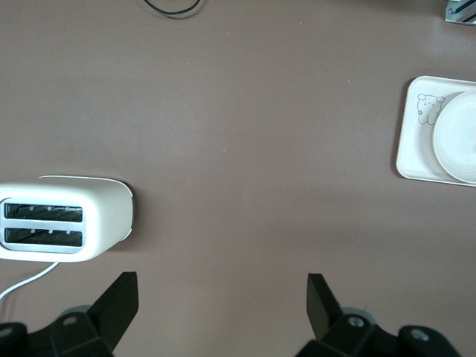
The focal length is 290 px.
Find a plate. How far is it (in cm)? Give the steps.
Location: (462, 146)
Edges: (454, 98), (454, 177)
Apparent size = 177 − 98 = 79 px
Actual size ≈ 17.1 cm
Distance = focal length × actual size ÷ apparent size = 290 × 17.1 ÷ 79 = 62.8 cm
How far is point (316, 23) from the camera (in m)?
0.609
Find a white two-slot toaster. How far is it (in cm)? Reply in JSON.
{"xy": [67, 220], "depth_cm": 48.3}
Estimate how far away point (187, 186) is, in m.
0.627
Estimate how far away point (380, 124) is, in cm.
62.7
